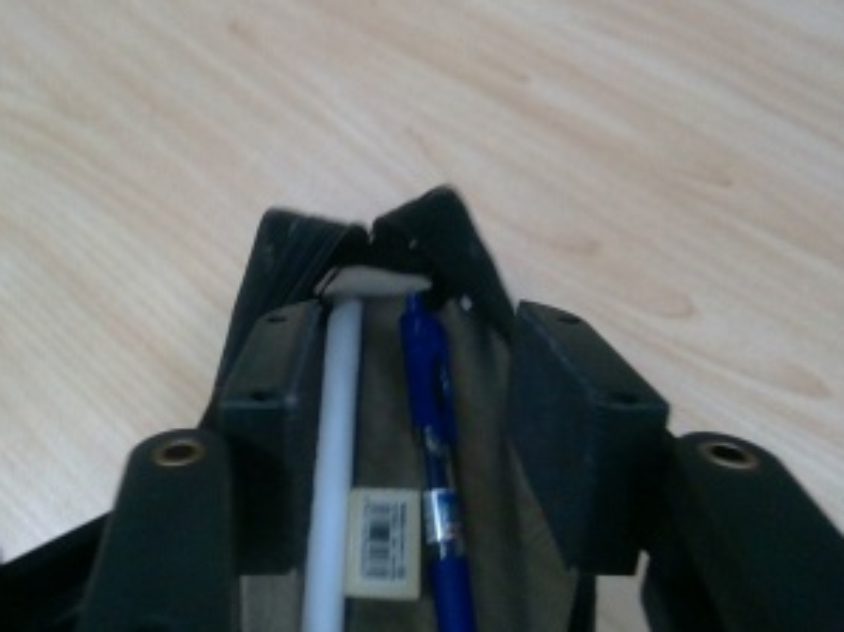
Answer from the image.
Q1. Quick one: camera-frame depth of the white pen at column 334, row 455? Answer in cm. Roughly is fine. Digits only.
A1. 20

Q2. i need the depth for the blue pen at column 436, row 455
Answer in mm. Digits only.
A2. 203

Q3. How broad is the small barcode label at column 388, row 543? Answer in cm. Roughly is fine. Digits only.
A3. 2

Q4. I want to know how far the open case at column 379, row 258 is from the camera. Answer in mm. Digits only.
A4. 198

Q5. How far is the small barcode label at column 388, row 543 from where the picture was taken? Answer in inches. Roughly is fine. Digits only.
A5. 7

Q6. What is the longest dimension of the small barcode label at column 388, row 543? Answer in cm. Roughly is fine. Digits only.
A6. 3

